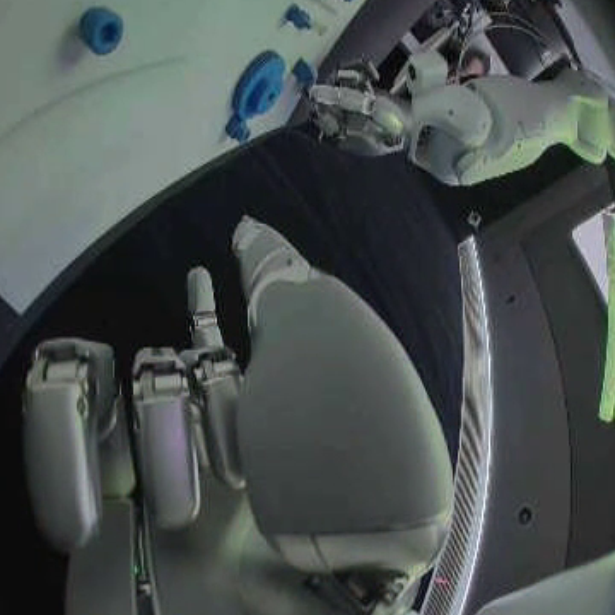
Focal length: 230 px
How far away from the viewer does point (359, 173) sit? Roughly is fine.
1.30 m

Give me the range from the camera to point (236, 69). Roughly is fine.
0.15 m

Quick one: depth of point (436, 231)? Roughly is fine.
1.93 m

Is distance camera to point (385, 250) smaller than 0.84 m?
no

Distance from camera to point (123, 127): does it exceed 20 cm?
no

